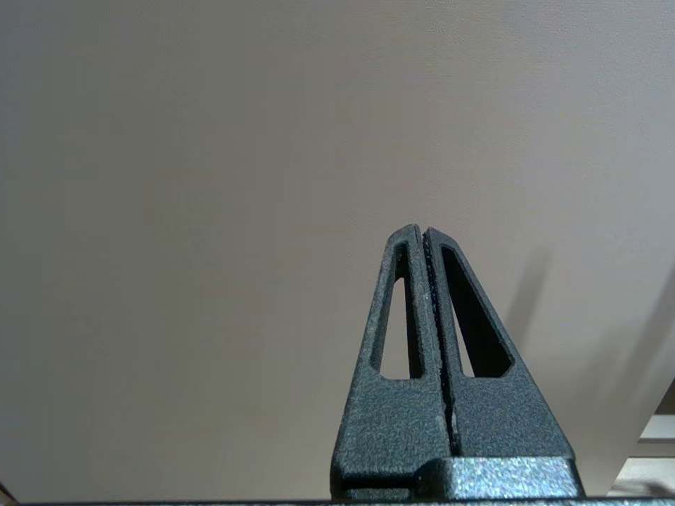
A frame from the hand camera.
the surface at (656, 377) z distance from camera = 55 centimeters
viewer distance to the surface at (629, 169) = 40 centimeters
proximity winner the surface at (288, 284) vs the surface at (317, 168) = the surface at (317, 168)
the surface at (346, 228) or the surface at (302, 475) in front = the surface at (346, 228)
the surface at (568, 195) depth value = 42 centimeters
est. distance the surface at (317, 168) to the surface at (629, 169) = 29 centimeters
